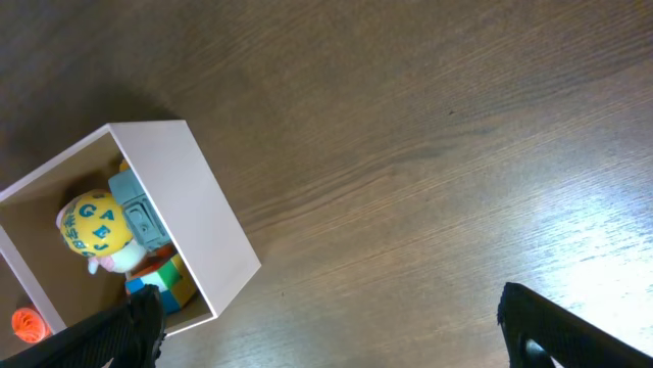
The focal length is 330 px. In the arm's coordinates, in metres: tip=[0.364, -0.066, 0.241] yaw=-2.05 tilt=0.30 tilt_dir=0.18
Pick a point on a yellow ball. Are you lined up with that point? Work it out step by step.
Yellow ball: at (96, 233)
Going straight down, the gripper lands at: (371, 172)
Error right in the image ~ -0.258 m
Error up in the image ~ -0.056 m
Image right, in the arm's axes = (cos(yaw), sin(yaw)) = (cos(-2.05), sin(-2.05)) = (-0.461, -0.887)
Image up, in the arm's axes = (-sin(yaw), cos(yaw)) = (0.887, -0.461)
Move = error right * image right + error up * image up = -0.258 * (-0.461, -0.887) + (-0.056) * (0.887, -0.461) = (0.069, 0.255) m
New position = tip + move = (0.364, -0.066) + (0.069, 0.255) = (0.433, 0.189) m
Distance to move = sqrt(0.069**2 + 0.255**2) = 0.264 m
Lined up (within 0.02 m)? 0.264 >= 0.02, so no
